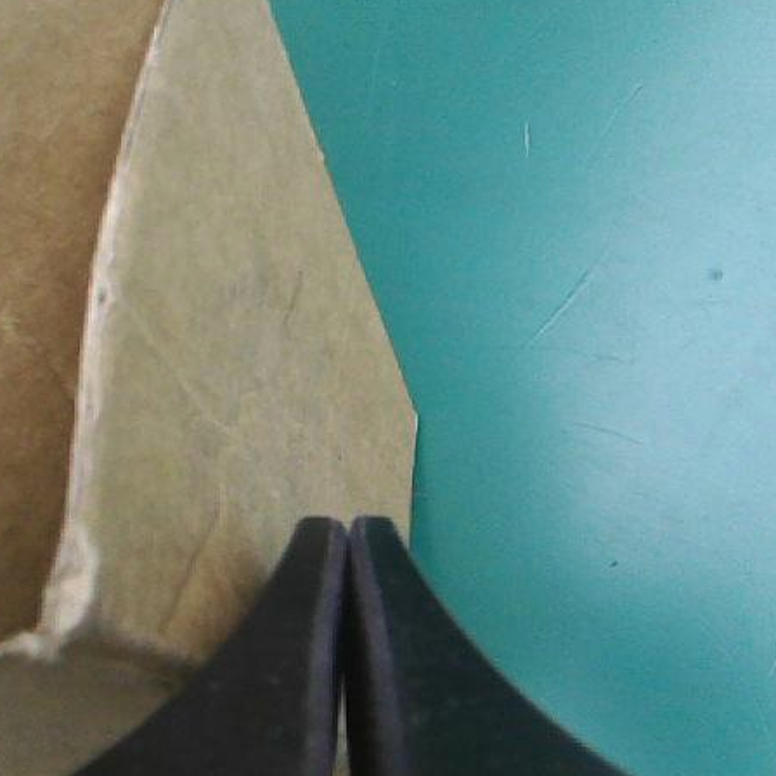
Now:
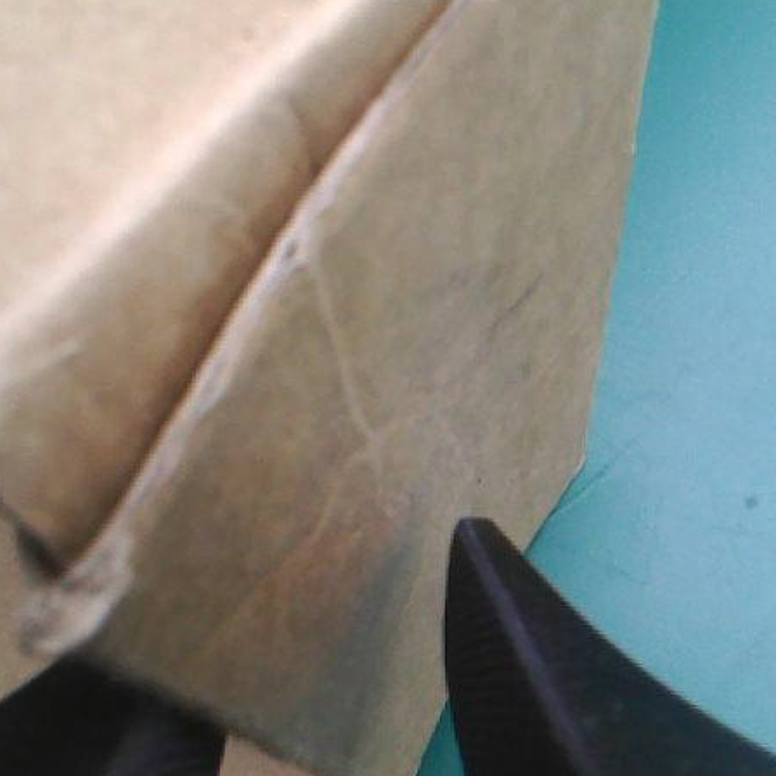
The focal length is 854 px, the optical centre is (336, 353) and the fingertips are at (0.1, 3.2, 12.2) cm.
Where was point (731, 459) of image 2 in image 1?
[695, 241]
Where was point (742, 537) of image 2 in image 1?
[712, 306]
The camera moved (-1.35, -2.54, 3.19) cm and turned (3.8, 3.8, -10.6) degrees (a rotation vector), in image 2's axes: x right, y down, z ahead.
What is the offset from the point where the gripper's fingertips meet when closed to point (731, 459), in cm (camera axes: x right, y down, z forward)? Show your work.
In image 1: (695, 241)
Lens distortion: small
Corrected for the turn = (695, 241) rotated by (-3.8, -3.8, 10.6) degrees = (638, 361)
Disparity in y = 361 - 459 = -98 px
Pixels from centre = 361 - 353 = 8 px
Depth = (focal length * move down - pixels from centre * move ahead) / disparity = (854 * (-2.54) - 8 * 3.19) / (-98) = (-2169.16 - 25.52) / (-98) = -2194.68 / (-98) = 22.4 cm
Right of the camera = (x - centre x) * depth / focal length = (731 - 336) * 22.4 / 854 = 10.4 cm
Down from the camera = (y - centre y) * depth / focal length = (459 - 353) * 22.4 / 854 = 2.8 cm
From the fingertips = (right, down, depth) - fingertips = (10.4, 2.8, 22.4) - (0.1, 3.2, 12.2) = (10.3, -0.4, 10.2) cm
If I closed now, would that point be between the fingertips? no
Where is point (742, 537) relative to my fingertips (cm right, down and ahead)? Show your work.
In image 1: (712, 306)
Lens distortion: small
Corrected for the turn = (712, 306) rotated by (-3.8, -3.8, 10.6) degrees = (644, 426)
Disparity in y = 426 - 537 = -111 px
Pixels from centre = 426 - 353 = 73 px
Depth = (focal length * move down - pixels from centre * move ahead) / disparity = (854 * (-2.54) - 73 * 3.19) / (-111) = (-2169.16 - 232.87) / (-111) = -2402.03 / (-111) = 21.6 cm
Right of the camera = (x - centre x) * depth / focal length = (742 - 336) * 21.6 / 854 = 10.3 cm
Down from the camera = (y - centre y) * depth / focal length = (537 - 353) * 21.6 / 854 = 4.7 cm
From the fingertips = (right, down, depth) - fingertips = (10.3, 4.7, 21.6) - (0.1, 3.2, 12.2) = (10.2, 1.5, 9.4) cm
If I closed now, would that point be between the fingertips? no
